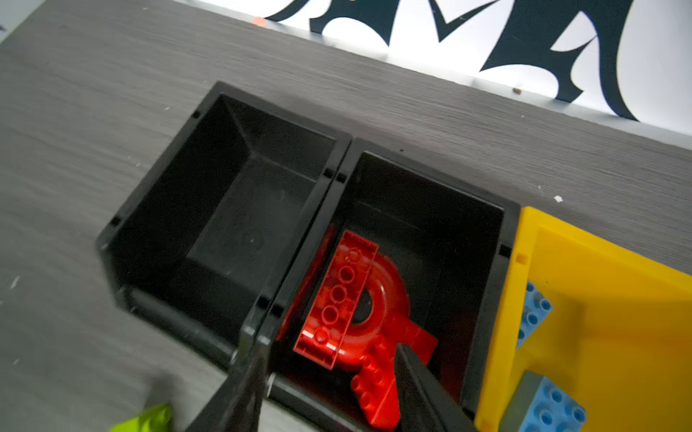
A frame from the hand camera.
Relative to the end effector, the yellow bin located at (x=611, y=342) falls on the right.
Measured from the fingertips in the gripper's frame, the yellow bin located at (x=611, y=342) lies 211 mm to the right, 72 mm down and 58 mm forward.
